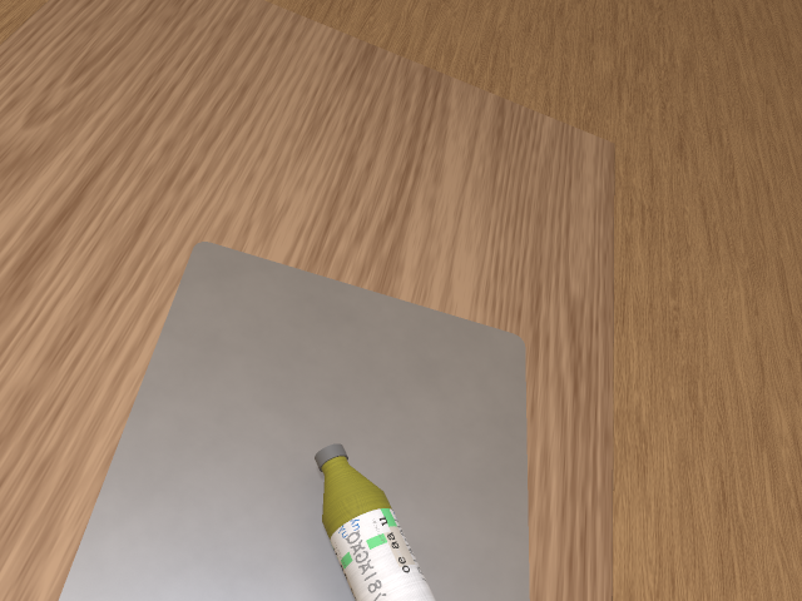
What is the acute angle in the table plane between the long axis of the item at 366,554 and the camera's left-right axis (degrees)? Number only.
64

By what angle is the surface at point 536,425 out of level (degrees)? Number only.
0

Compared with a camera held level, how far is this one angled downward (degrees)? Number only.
44

